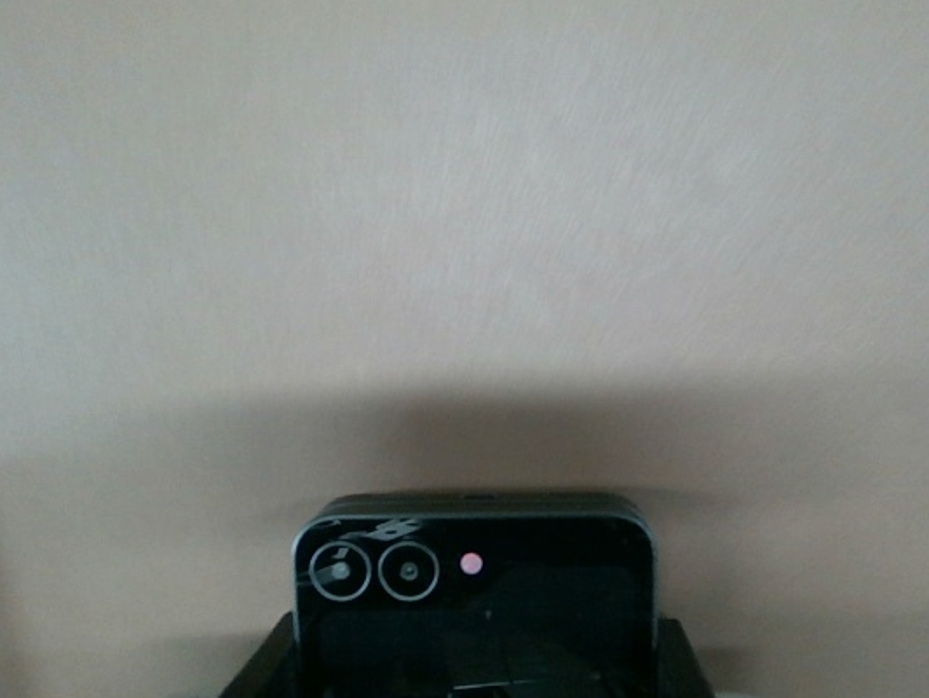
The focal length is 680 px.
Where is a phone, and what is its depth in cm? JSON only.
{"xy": [474, 630], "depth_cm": 13.0}
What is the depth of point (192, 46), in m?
0.143
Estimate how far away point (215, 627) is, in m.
0.156
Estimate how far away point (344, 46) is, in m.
0.143
